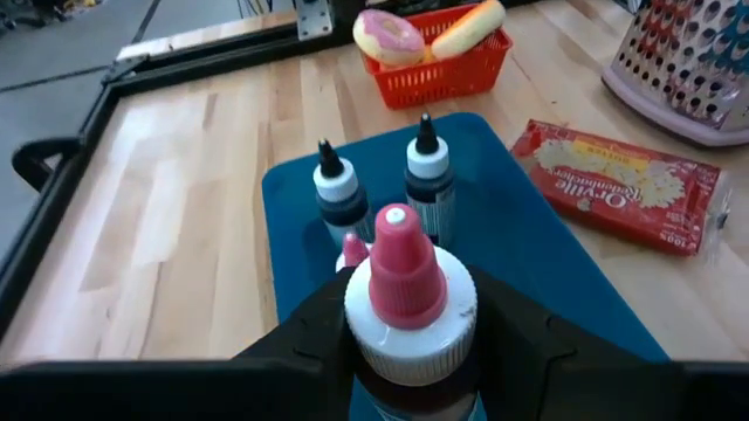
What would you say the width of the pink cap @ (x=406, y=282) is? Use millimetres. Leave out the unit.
12
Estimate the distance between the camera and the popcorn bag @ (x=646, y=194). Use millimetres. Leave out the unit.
299
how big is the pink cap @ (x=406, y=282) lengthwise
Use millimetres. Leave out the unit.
25
